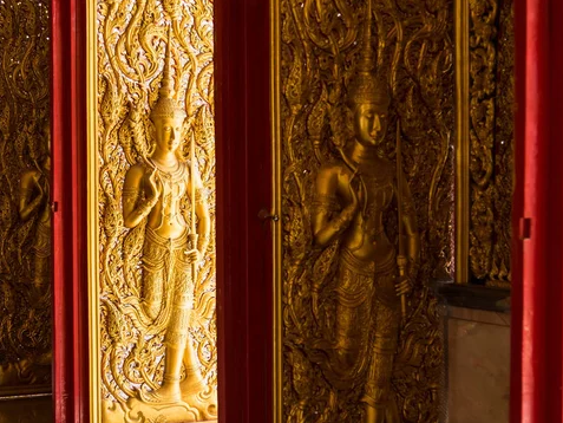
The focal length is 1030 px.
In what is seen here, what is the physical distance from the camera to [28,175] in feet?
20.7

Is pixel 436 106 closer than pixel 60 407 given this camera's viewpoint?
Yes

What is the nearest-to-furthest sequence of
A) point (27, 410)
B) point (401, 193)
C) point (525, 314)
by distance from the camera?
point (525, 314) < point (401, 193) < point (27, 410)

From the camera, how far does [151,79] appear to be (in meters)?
5.12

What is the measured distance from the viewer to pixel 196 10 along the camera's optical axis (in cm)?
522

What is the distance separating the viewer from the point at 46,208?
639cm

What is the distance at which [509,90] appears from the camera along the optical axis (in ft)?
9.23

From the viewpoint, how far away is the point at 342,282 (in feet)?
11.7

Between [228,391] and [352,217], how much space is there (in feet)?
3.10

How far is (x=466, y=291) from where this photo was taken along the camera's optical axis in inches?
116

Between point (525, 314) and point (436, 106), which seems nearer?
point (525, 314)

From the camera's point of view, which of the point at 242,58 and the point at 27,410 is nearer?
the point at 242,58

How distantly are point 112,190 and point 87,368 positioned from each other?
2.85 feet

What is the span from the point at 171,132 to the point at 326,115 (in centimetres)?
167

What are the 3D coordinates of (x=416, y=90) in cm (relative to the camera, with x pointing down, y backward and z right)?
(-39, -331, 43)

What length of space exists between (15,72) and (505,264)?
431 centimetres

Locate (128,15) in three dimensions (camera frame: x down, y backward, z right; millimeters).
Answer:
(-960, -5060, -754)

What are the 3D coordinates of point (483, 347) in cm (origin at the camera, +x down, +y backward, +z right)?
(38, -290, 57)

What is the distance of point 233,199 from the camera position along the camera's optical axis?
3909mm

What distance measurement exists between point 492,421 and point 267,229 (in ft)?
4.07

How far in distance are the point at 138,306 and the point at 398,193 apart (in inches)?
83.0

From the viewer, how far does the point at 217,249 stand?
13.1 ft

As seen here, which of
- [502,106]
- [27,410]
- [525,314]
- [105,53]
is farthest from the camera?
[27,410]
